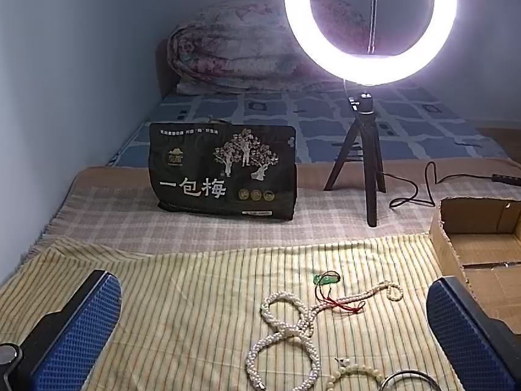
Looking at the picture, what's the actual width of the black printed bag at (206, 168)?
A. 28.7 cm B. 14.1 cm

B

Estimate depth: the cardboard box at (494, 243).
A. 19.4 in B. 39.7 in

A

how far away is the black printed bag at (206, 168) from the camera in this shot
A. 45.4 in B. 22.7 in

B

